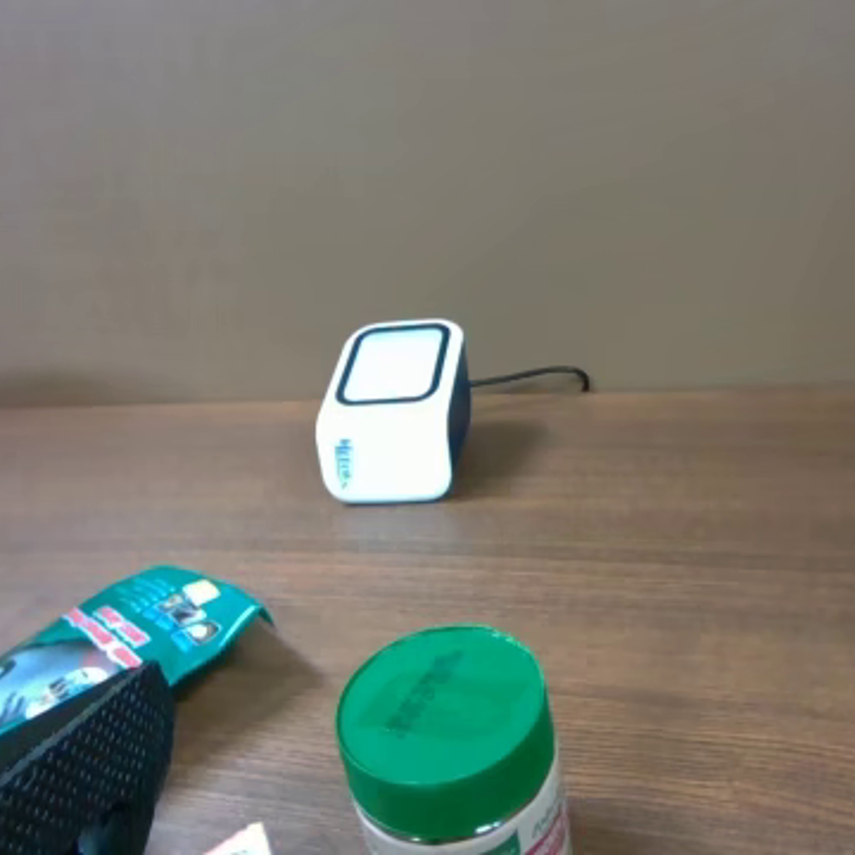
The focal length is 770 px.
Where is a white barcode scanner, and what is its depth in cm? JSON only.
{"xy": [393, 419], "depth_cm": 49.7}
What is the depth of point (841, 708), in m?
0.320
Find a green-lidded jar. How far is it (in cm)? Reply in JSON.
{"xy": [445, 723], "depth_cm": 22.6}
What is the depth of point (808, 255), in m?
0.559
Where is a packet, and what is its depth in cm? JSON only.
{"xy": [165, 618], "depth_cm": 36.9}
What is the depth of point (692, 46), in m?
0.509
